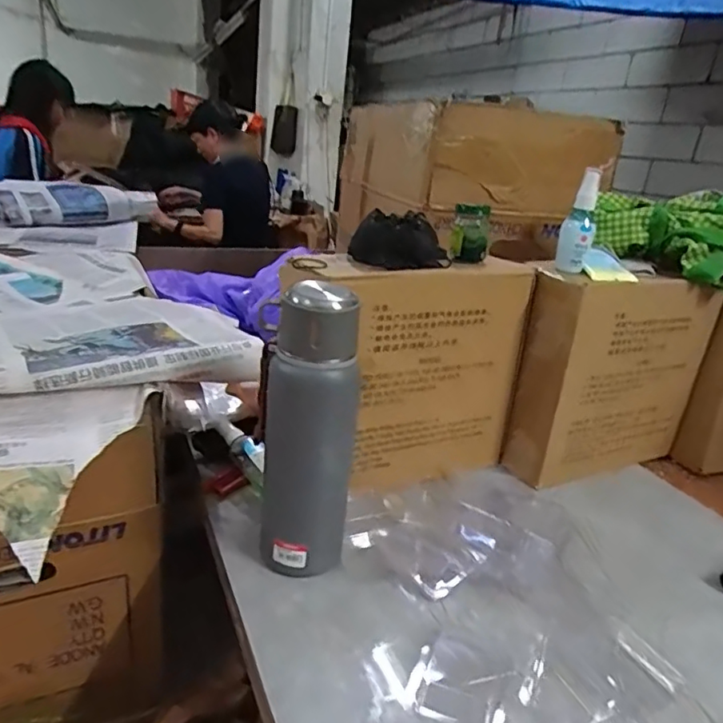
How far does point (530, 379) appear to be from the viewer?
0.73 meters

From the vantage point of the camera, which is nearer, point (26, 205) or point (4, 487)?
point (4, 487)

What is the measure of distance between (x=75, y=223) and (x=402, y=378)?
1123 millimetres

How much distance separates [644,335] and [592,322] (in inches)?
4.35

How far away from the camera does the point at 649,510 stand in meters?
0.71

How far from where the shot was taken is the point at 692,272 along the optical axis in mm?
731

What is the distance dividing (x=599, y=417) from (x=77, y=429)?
2.037 feet

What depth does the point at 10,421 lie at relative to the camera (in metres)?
0.51

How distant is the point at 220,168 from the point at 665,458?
2389 millimetres

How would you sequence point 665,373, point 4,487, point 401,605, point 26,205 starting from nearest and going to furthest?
1. point 4,487
2. point 401,605
3. point 665,373
4. point 26,205

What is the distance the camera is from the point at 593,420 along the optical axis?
2.476ft

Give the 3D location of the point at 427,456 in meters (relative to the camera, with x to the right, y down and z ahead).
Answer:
(0.084, 0.120, 0.725)

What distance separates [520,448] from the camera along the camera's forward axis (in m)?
0.76

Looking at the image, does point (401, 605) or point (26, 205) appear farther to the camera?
point (26, 205)

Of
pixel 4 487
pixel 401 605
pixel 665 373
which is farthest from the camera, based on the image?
pixel 665 373

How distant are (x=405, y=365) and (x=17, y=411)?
0.39m

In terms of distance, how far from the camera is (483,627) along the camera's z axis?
20.54 inches

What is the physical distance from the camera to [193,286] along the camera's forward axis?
4.002 feet

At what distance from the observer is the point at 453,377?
27.51 inches

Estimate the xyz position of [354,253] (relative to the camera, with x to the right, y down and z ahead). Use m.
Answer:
(-0.008, -0.122, 0.650)

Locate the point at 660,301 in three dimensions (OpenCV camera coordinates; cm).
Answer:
(38.2, -7.7, 73.0)

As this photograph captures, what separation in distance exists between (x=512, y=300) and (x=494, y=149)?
29.0cm
